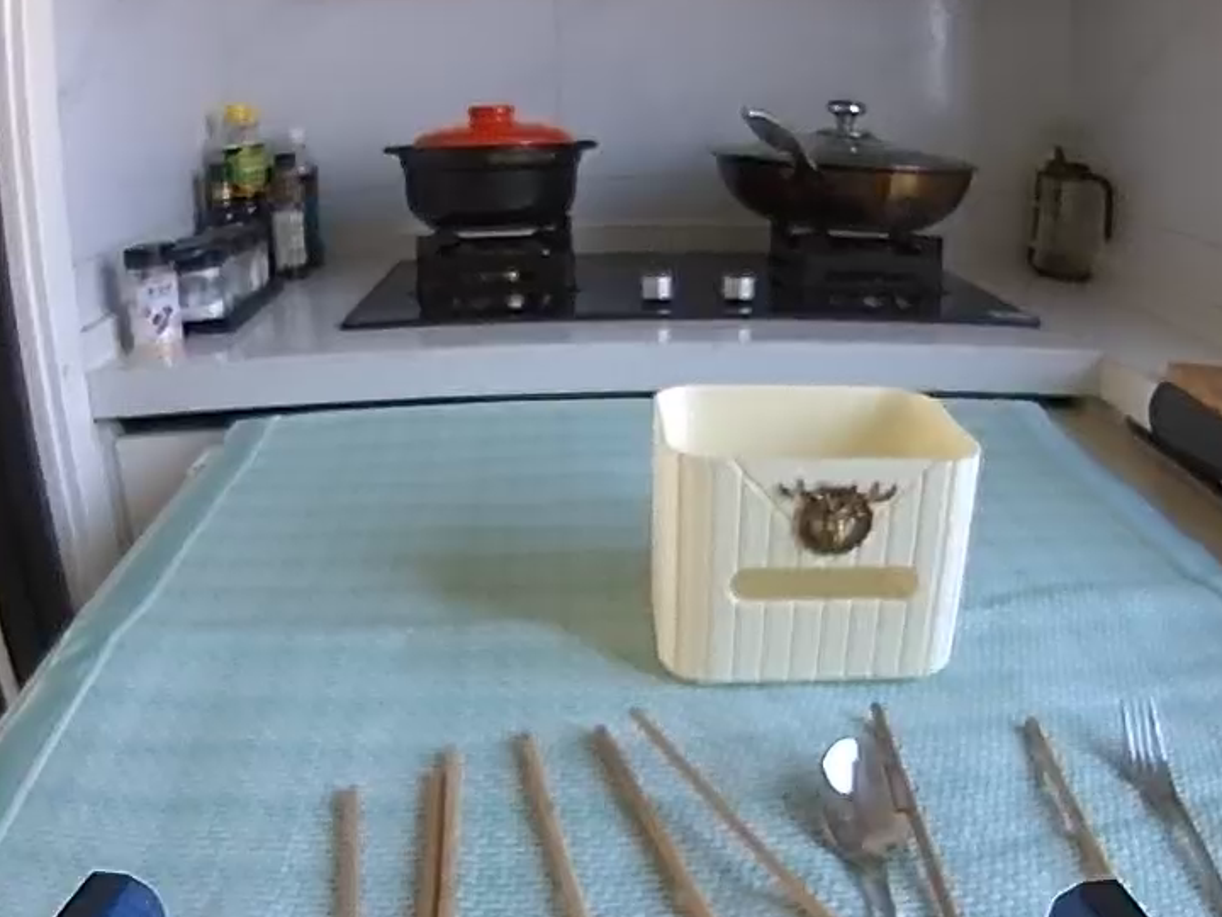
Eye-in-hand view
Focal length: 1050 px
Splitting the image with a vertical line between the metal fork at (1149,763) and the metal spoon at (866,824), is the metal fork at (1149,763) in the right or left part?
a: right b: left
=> a
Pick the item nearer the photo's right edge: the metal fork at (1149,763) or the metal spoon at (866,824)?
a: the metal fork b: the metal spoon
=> a
